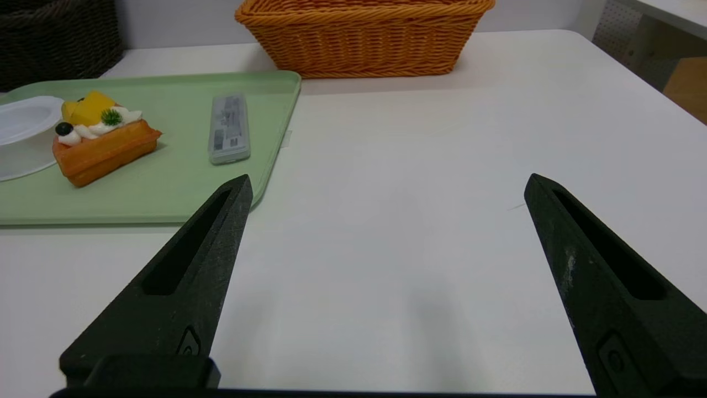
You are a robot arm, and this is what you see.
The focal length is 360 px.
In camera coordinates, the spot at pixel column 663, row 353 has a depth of 0.060m.
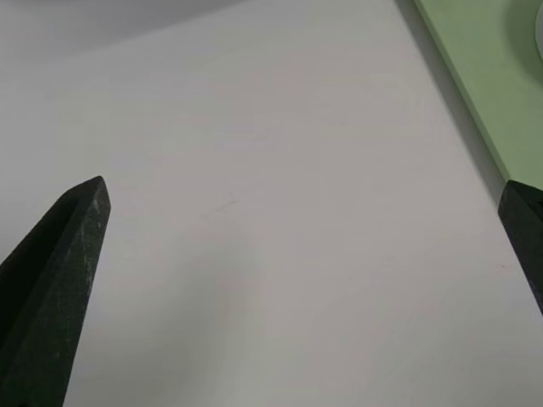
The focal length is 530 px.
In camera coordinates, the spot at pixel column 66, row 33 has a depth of 0.347m.
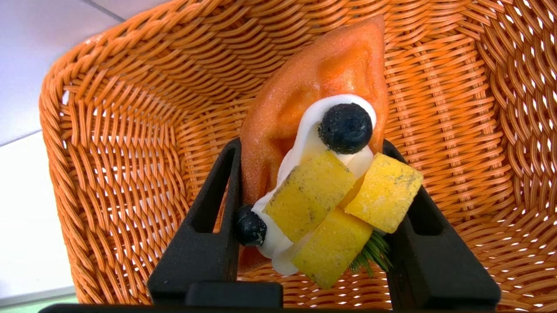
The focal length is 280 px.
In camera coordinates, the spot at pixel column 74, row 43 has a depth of 0.176m.
